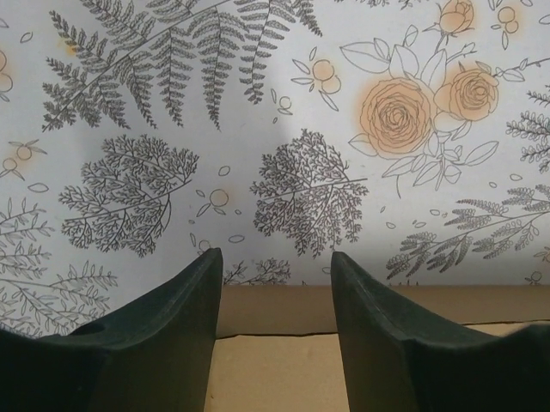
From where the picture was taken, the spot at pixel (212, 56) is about 7.0 inches away.
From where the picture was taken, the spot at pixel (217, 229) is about 7.4 inches away.
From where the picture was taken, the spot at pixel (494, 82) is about 7.3 inches away.
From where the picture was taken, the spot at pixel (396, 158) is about 7.4 inches away.
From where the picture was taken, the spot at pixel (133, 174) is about 7.2 inches away.
